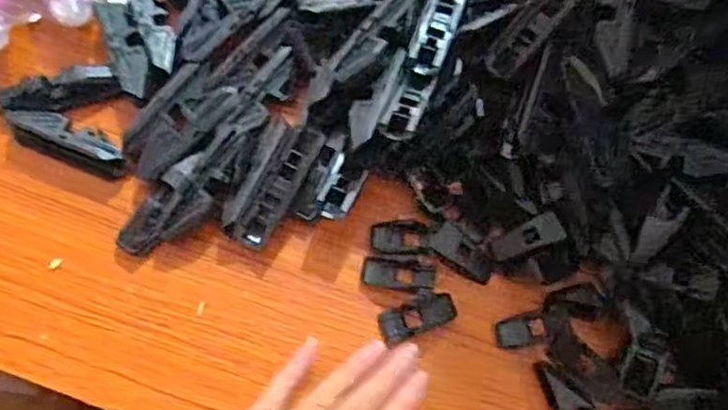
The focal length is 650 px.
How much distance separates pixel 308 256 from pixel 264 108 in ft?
0.297

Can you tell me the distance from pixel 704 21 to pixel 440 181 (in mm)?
168

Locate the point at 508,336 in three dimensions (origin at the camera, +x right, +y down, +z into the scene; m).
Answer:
(0.080, 0.072, 0.356)

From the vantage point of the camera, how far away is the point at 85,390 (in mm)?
346

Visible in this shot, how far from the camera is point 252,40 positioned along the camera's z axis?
0.385 metres

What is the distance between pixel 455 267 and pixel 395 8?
0.490ft

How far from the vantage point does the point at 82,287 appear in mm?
362

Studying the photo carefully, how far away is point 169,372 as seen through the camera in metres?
0.352

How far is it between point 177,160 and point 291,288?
96 mm

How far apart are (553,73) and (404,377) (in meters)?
0.182

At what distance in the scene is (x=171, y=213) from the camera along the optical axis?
0.354 m

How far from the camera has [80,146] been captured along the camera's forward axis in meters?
0.366

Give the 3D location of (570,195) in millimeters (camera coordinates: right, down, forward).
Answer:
(114, -5, 355)

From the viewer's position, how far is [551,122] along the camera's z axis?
35.5 cm

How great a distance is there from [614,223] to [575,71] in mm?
86

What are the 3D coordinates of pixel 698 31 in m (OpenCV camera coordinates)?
(0.182, -0.095, 0.349)

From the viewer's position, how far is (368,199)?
0.373 m

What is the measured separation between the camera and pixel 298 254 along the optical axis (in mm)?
369
